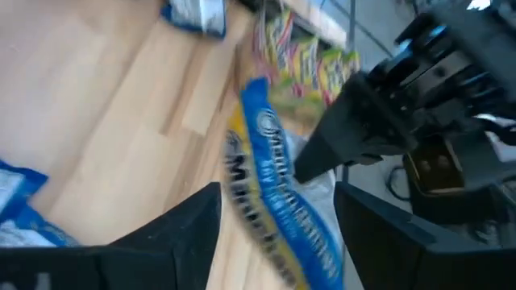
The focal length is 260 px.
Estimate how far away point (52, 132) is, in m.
0.29
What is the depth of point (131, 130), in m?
0.34
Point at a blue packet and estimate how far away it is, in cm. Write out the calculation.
Position in the image: (196, 15)
Opposite edges: (166, 19), (225, 19)
Size in pixels = 225 − 166 = 59 px
True size ≈ 9.7 cm
Depth = focal length × true size ÷ size in pixels = 260 × 9.7 ÷ 59 = 42.7 cm
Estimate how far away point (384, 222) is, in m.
0.07
